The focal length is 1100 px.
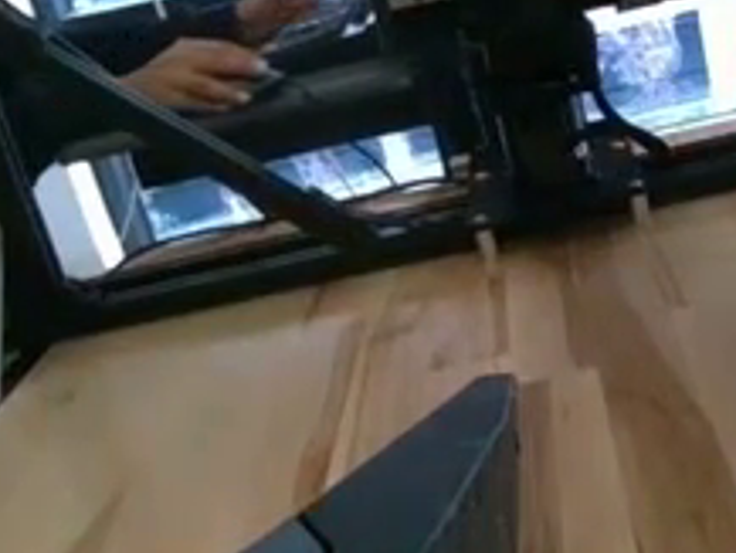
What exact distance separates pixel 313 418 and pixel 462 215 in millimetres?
237

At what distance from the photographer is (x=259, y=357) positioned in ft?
2.25

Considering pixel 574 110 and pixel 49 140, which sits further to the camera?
pixel 49 140

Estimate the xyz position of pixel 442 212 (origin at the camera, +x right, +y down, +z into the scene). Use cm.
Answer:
(5.5, -4.6, 78.4)

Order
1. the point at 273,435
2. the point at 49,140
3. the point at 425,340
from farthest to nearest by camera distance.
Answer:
1. the point at 49,140
2. the point at 425,340
3. the point at 273,435

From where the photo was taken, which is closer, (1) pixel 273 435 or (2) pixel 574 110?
(1) pixel 273 435

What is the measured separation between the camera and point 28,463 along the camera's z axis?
2.097ft

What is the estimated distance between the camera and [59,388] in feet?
2.40

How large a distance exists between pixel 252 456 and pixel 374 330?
135 millimetres

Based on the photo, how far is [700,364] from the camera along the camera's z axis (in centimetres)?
51.5

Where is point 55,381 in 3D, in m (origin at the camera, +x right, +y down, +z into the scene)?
(-0.188, 0.065, 0.747)

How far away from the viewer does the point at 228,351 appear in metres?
0.71

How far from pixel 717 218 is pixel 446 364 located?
0.728ft

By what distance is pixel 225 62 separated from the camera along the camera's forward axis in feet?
3.86

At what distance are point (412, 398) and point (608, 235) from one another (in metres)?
0.21

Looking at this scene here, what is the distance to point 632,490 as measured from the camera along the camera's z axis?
1.434 feet

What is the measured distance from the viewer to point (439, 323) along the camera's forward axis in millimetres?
658

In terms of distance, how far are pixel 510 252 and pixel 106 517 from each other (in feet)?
1.01

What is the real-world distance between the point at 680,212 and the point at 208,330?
0.32m

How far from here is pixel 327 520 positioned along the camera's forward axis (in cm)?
7.6

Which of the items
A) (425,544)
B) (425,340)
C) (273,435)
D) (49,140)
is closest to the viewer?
(425,544)

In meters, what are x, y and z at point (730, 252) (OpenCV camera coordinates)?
(0.216, -0.014, 0.632)
